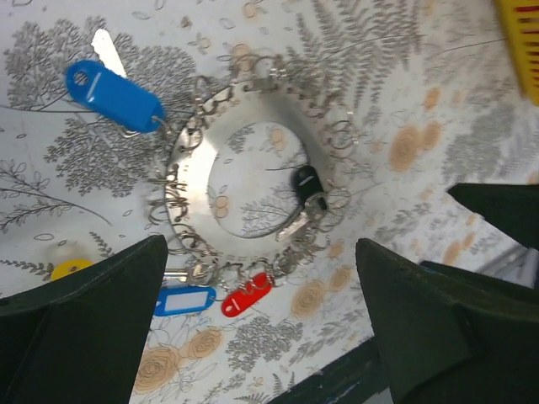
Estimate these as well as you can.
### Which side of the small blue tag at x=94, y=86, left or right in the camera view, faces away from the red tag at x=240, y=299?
left

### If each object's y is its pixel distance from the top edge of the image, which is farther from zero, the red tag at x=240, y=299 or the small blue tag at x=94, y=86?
the red tag

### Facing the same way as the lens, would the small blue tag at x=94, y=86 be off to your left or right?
left

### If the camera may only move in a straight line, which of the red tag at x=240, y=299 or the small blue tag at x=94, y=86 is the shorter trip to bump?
the small blue tag

